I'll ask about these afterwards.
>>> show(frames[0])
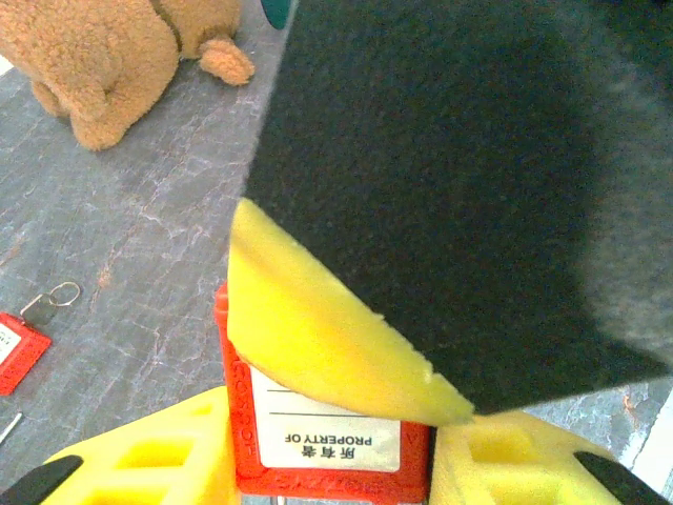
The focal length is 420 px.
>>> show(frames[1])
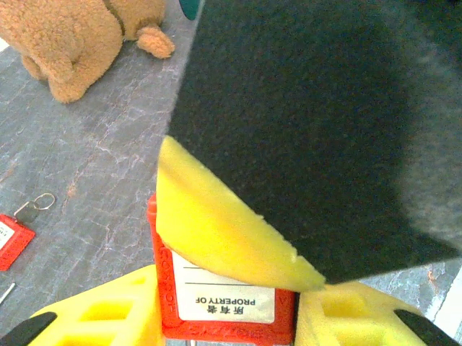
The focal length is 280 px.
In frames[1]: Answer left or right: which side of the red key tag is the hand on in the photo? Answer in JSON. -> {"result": "right"}
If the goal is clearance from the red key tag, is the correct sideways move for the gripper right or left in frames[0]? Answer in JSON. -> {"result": "right"}
